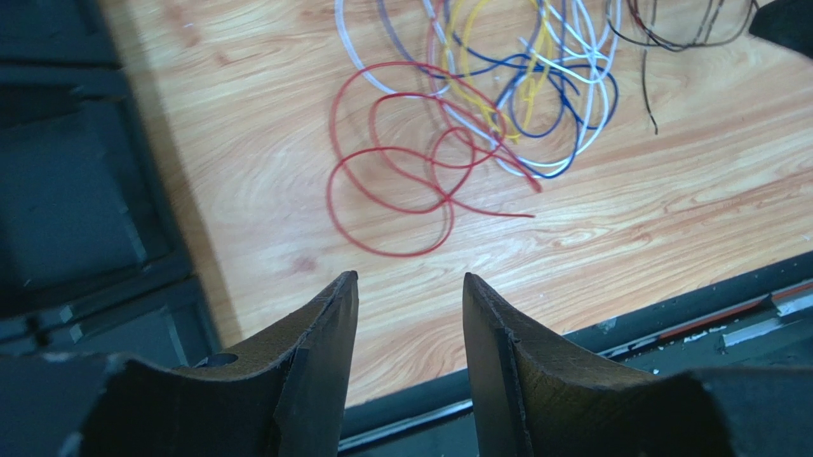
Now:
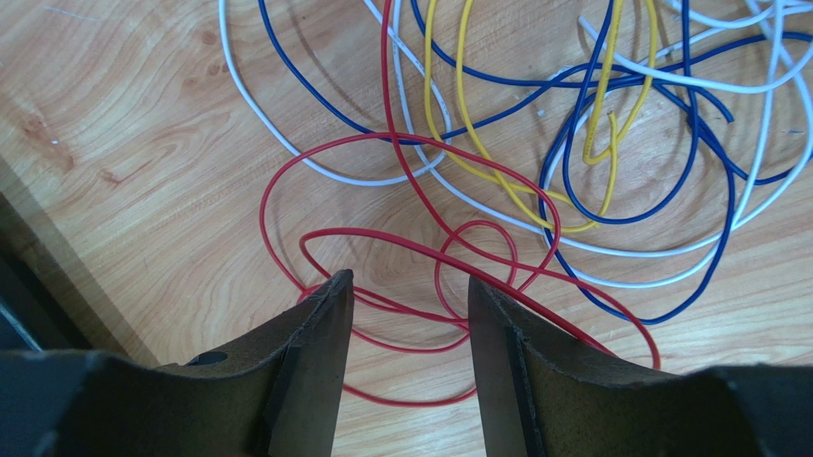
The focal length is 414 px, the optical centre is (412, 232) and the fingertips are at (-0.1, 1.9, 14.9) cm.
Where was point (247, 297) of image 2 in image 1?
[297, 161]
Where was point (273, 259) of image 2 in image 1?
[325, 137]
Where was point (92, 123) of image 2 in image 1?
[225, 20]
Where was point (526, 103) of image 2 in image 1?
[494, 67]
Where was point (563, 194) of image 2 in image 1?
[508, 116]
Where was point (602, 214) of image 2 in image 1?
[524, 130]
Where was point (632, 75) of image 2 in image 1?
[539, 67]
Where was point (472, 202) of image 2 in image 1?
[457, 117]
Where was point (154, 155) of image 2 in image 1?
[263, 50]
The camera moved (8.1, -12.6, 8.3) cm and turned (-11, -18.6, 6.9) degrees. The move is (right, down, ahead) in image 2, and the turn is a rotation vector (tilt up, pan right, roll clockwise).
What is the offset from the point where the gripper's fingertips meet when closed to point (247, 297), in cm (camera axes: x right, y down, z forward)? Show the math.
Match in image 1: (297, 161)
Lens distortion: small
Corrected for the turn = (297, 161) rotated by (11, 18.6, -6.9) degrees = (420, 86)
Shift in y = 86 - 297 = -211 px
Pixels from centre = 86 - 232 = -146 px
Depth = (focal length × move down - pixels from centre × move ahead) / shift = (414 × (-12.6) - (-146) × 8.3) / (-211) = (-5216.4 - (-1211.8)) / (-211) = -4004.6 / (-211) = 19.0 cm
Right of the camera = (x - centre x) × depth / focal length = (247 - 412) × 19.0 / 414 = -7.6 cm
Down from the camera = (y - centre y) × depth / focal length = (297 - 232) × 19.0 / 414 = 3.0 cm
From the fingertips = (right, down, depth) - fingertips = (-7.6, 3.0, 19.0) - (-0.1, 1.9, 14.9) = (-7.5, 1.1, 4.1) cm
If I closed now, would that point be between the fingertips? no
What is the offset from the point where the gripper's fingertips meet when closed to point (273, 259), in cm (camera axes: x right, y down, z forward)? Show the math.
Match in image 1: (325, 137)
Lens distortion: small
Corrected for the turn = (325, 137) rotated by (11, 18.6, -6.9) degrees = (444, 54)
Shift in y = 54 - 259 = -205 px
Pixels from centre = 54 - 232 = -178 px
Depth = (focal length × move down - pixels from centre × move ahead) / shift = (414 × (-12.6) - (-178) × 8.3) / (-205) = (-5216.4 - (-1477.4)) / (-205) = -3739 / (-205) = 18.2 cm
Right of the camera = (x - centre x) × depth / focal length = (273 - 412) × 18.2 / 414 = -6.1 cm
Down from the camera = (y - centre y) × depth / focal length = (259 - 232) × 18.2 / 414 = 1.2 cm
From the fingertips = (right, down, depth) - fingertips = (-6.1, 1.2, 18.2) - (-0.1, 1.9, 14.9) = (-6.0, -0.7, 3.3) cm
If I closed now, would that point be between the fingertips? no
